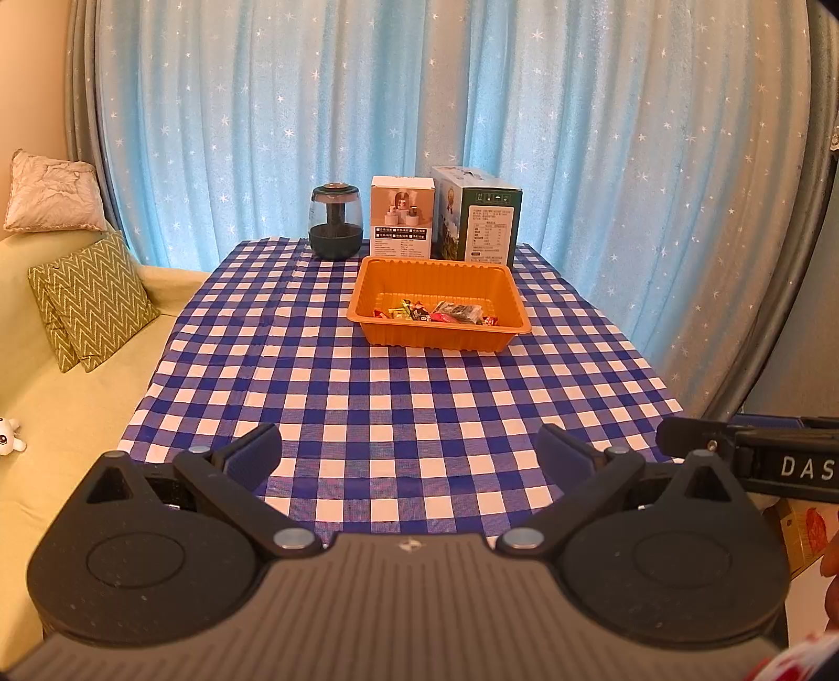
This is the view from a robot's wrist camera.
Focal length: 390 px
Query: Where the green milk carton box at column 476, row 206 currently is, that's where the orange plastic tray at column 386, row 279 should go; what's the move in the camera's left/right, up/down and forward/back directions?
[1] right: 6.8 inches; down: 5.7 inches; back: 0.4 inches
[2] left: 6.8 inches; up: 5.7 inches; back: 0.4 inches
[3] right: 6.8 inches; up: 5.7 inches; back: 0.4 inches
[4] left: 6.8 inches; down: 5.7 inches; back: 0.4 inches
Result: 3
Query: Is the orange plastic tray at column 386, row 279 too wide to fit in a gripper that opens to 8 inches?
[1] Yes
[2] No
Result: 1
